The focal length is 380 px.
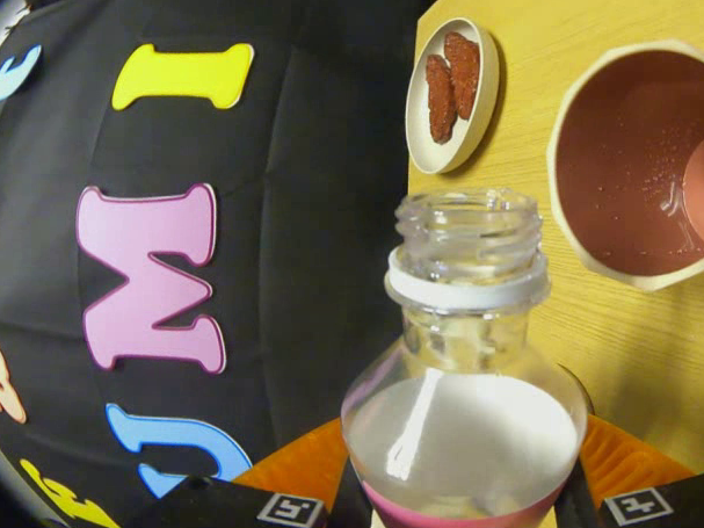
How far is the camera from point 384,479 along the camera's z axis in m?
0.079

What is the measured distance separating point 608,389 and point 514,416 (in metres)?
0.187

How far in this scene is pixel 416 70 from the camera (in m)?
0.441

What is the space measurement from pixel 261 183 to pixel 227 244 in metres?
0.130

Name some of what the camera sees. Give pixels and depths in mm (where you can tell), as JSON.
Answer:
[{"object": "cream faceted cup", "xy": [679, 165], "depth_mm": 112}, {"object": "clear plastic bottle", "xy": [464, 400]}, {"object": "small cream dish", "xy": [454, 95], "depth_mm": 363}, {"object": "black booth wall", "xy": [295, 170], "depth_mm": 649}]

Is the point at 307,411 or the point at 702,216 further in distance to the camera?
the point at 307,411

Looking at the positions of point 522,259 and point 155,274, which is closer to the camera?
point 522,259

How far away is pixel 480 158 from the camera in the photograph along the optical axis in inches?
13.92

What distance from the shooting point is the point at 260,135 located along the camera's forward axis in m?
0.639

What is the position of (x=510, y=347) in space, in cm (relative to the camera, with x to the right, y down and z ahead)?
(3.4, 2.1, 7.6)

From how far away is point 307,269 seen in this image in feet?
2.145

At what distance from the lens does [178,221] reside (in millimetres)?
621

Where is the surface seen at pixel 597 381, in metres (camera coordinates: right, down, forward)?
(0.159, 0.095, 0.206)

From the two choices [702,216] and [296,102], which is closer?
[702,216]

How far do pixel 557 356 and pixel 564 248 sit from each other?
3.84 inches

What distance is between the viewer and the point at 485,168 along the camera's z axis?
1.141 ft

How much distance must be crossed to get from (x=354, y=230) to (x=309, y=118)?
250mm

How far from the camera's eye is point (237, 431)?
63.8cm
